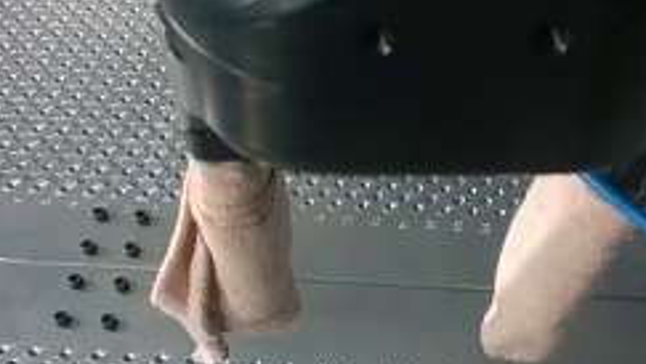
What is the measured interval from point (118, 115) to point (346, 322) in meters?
0.27

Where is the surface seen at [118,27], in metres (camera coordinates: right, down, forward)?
(-0.181, -0.136, 0.740)

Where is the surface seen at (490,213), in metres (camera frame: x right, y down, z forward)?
(0.121, 0.023, 0.581)

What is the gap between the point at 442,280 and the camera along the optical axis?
0.54 meters

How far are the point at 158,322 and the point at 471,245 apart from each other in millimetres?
220

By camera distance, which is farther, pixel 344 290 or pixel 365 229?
pixel 365 229

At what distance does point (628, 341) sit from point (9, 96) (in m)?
0.51

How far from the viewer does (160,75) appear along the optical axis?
692 mm

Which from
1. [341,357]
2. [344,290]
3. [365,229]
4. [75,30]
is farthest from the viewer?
[75,30]

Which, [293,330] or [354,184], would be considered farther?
[354,184]

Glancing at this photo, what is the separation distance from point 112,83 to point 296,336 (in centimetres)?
29.5

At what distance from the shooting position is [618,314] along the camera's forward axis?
517 millimetres

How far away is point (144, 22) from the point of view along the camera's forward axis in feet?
2.44

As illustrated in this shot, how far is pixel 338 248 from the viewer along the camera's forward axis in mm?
562

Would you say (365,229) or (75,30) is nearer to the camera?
(365,229)

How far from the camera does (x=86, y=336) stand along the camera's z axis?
0.52 metres

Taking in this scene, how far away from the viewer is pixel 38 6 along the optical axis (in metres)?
0.76

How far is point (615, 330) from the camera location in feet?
1.67

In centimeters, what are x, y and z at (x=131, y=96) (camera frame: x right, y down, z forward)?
(-15.6, -6.9, 67.6)

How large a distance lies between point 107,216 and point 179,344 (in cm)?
12.5

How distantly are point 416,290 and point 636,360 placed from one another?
146mm

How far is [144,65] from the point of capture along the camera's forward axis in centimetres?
70.4

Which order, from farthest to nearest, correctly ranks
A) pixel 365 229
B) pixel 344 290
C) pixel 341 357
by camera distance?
pixel 365 229 > pixel 344 290 > pixel 341 357
